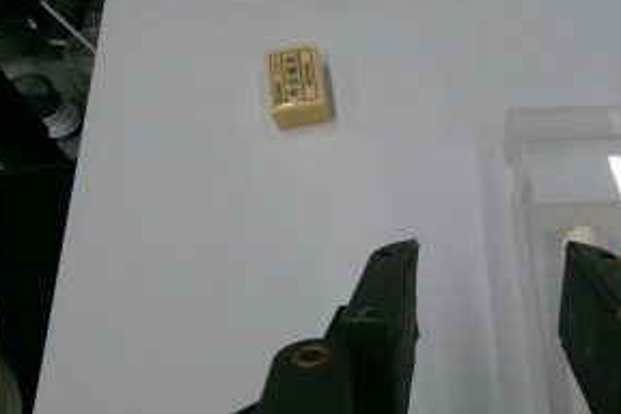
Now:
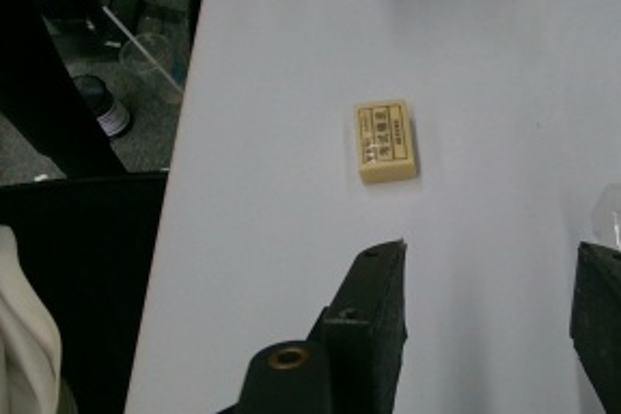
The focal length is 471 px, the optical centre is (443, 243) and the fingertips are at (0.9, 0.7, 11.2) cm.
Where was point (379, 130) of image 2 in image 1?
[289, 73]
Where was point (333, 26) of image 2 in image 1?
out of view
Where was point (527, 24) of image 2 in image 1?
out of view
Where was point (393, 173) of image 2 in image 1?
[308, 116]
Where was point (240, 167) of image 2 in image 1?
[154, 121]
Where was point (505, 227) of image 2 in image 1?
[419, 161]
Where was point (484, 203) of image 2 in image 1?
[398, 140]
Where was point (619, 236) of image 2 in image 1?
[528, 162]
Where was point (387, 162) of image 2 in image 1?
[298, 103]
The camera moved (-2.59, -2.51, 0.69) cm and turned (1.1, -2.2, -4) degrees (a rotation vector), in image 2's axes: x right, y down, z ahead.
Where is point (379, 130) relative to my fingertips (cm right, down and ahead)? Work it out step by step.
In image 1: (289, 73)
Lens distortion: small
Without the rotation = (289, 73) rotated by (-1.1, 2.2, 4) degrees = (321, 75)
Disparity in x = 321 - 379 = -58 px
Pixels from centre = 321 - 443 = -122 px
Depth = (focal length × move right - pixels from centre × move ahead) / disparity = (471 × (-2.59) - (-122) × 0.69) / (-58) = (-1219.89 - (-84.18)) / (-58) = -1135.71 / (-58) = 19.6 cm
Right of the camera = (x - centre x) × depth / focal length = (379 - 443) × 19.6 / 471 = -2.7 cm
Down from the camera = (y - centre y) × depth / focal length = (130 - 243) × 19.6 / 471 = -4.7 cm
From the fingertips = (right, down, depth) - fingertips = (-2.7, -4.7, 19.6) - (0.9, 0.7, 11.2) = (-3.6, -5.4, 8.4) cm
Between the fingers? no
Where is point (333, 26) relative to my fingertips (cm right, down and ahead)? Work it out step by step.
In image 1: out of view, so can't triangulate
Depth by eye ≈ 23.2 cm
Right of the camera = (x - centre x) × depth / focal length = (333 - 443) × 23.2 / 471 = -5.4 cm
Down from the camera = (y - centre y) × depth / focal length = (26 - 243) × 23.2 / 471 = -10.7 cm
From the fingertips = (right, down, depth) - fingertips = (-5.4, -10.7, 23.2) - (0.9, 0.7, 11.2) = (-6.3, -11.4, 12.0) cm
Between the fingers? no
